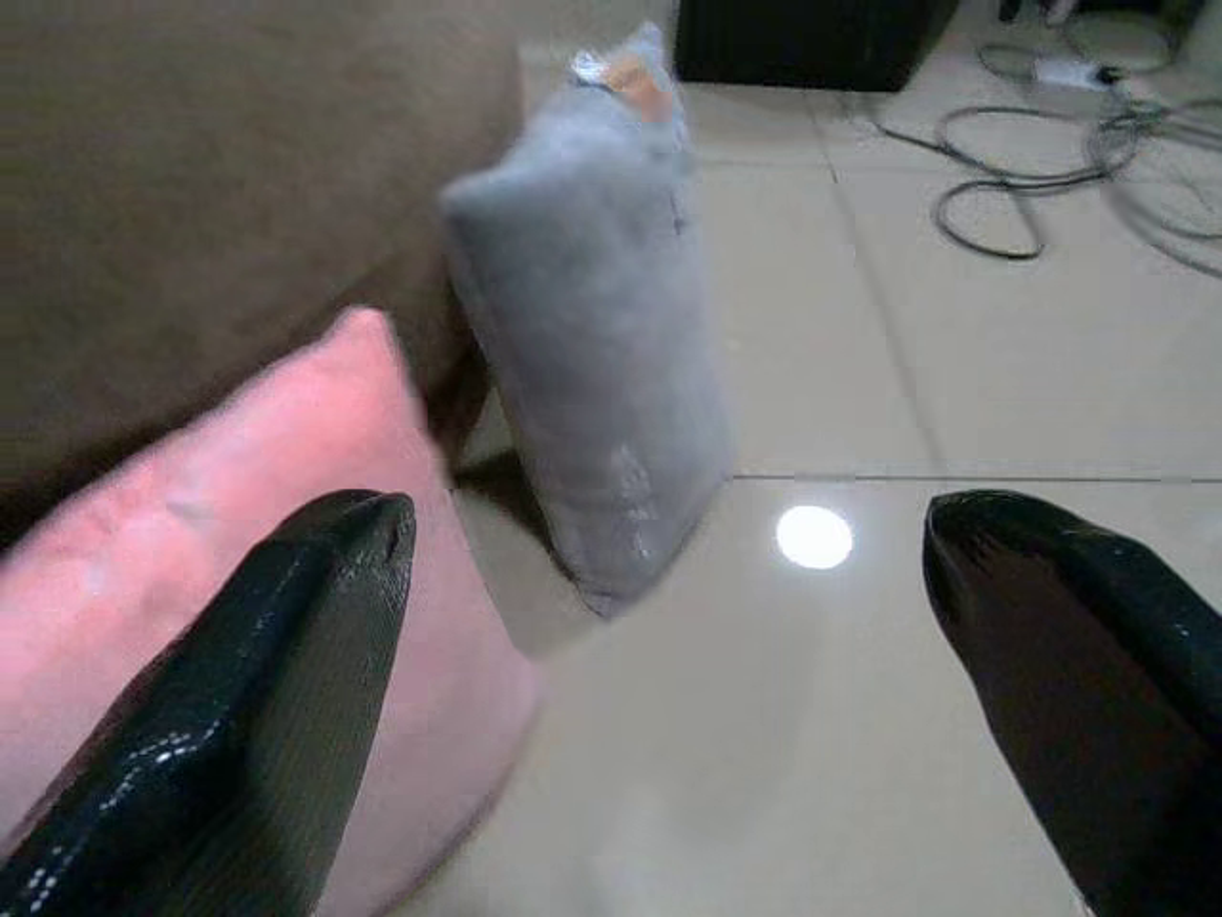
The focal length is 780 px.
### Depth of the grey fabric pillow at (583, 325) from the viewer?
498 mm

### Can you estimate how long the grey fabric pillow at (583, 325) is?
402 mm

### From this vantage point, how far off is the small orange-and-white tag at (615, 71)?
522 mm

